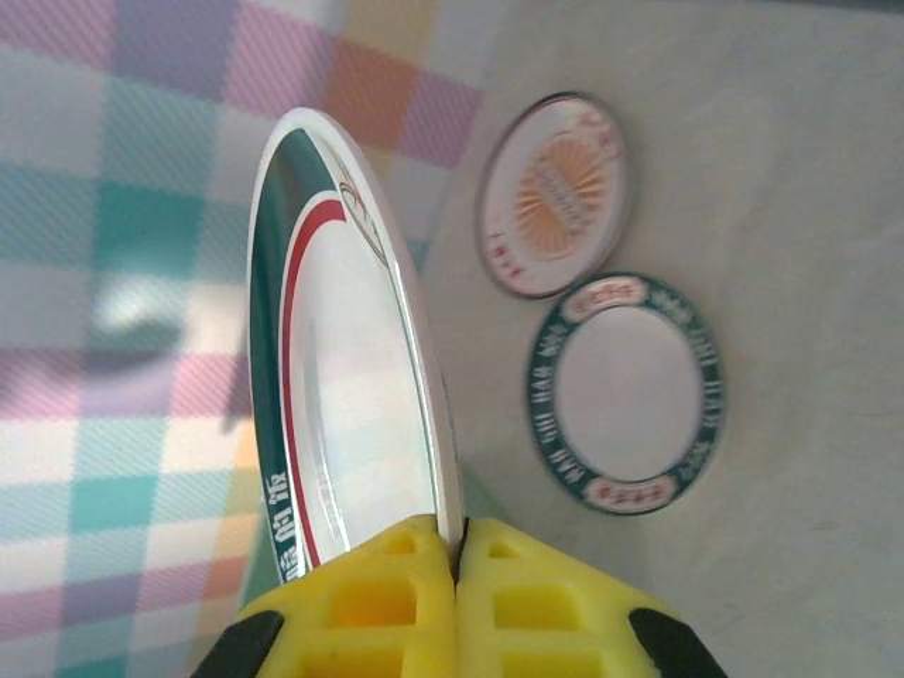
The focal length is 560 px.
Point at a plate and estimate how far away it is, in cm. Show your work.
Position in the image: (626, 389)
Edges: (604, 276), (646, 511)
Size in the image = sqrt((646 - 604)^2 + (511 - 276)^2) = 239 px
True size: about 18.0 cm
Depth = focal length * true size / size in the image = 560 * 18.0 / 239 = 42.2 cm
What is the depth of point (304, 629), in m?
0.06
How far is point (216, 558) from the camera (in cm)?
79.0
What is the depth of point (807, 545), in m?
0.32
